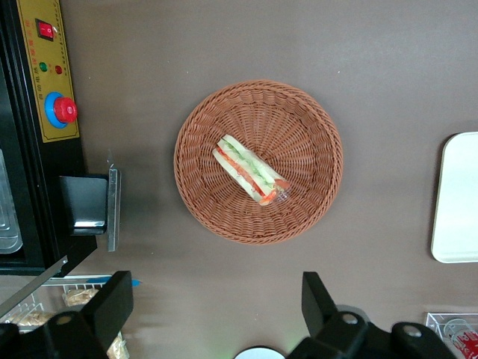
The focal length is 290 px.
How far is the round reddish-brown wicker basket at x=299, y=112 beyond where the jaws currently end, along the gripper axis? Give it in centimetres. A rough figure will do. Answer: 36 centimeters
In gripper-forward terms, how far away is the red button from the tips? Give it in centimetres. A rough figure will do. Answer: 33 centimeters
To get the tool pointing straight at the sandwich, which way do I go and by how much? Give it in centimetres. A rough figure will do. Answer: right: 3 centimeters, then up: 2 centimeters
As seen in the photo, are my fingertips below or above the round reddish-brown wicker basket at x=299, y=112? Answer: below
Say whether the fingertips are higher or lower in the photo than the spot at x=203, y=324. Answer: higher
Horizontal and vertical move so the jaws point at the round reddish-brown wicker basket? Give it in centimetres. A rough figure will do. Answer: right: 11 centimeters, then up: 12 centimeters
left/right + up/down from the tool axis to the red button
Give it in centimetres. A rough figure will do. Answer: left: 27 centimeters, then up: 12 centimeters
